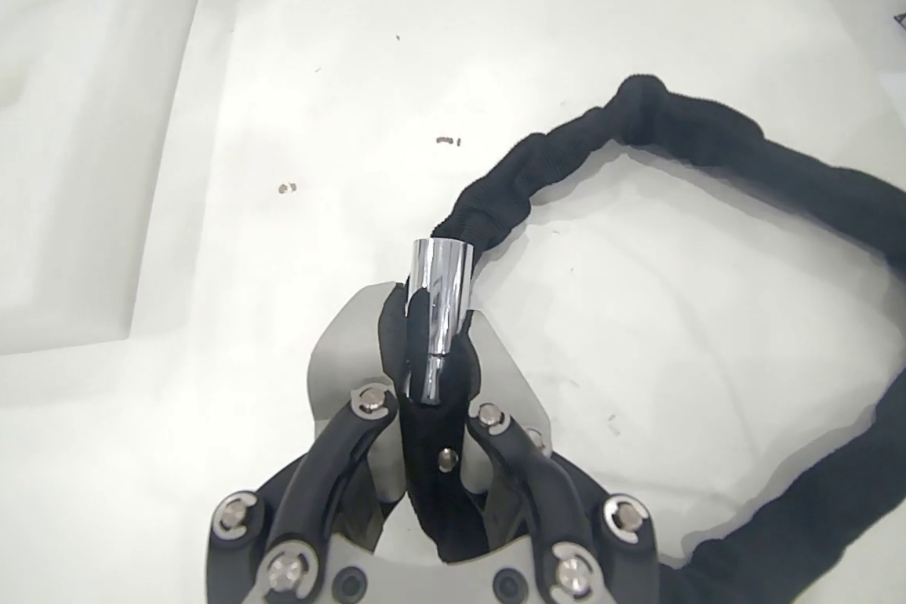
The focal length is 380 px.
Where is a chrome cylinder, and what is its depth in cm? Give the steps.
Location: (441, 262)
Endpoints: (428, 404), (444, 239)
Apparent size = sqrt((444 - 428)^2 + (404 - 239)^2) = 166 px
Actual size: about 5.3 cm
Depth = focal length * actual size / apparent size = 380 * 5.3 / 166 = 12.1 cm
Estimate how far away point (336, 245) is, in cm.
16.8
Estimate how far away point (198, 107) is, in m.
0.21
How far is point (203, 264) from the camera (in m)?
0.18
